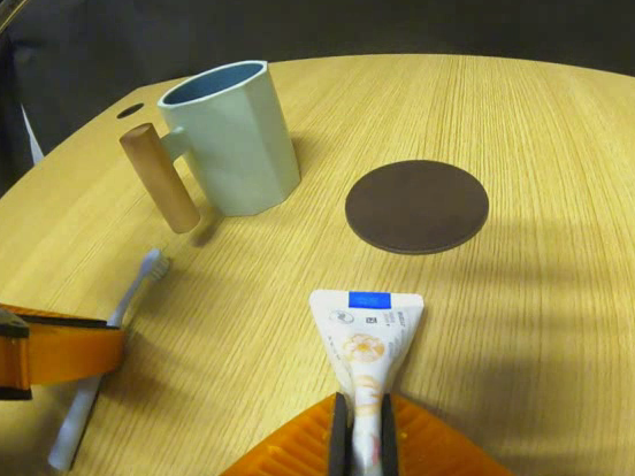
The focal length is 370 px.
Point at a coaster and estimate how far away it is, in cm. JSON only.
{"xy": [415, 206], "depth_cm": 22.3}
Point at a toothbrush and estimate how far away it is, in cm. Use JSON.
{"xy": [74, 425], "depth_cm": 13.5}
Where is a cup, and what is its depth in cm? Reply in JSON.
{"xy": [228, 139], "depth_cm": 19.7}
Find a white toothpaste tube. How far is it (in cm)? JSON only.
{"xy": [366, 344], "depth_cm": 14.5}
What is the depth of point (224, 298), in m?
0.198
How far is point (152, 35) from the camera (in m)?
0.487
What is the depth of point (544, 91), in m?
0.316
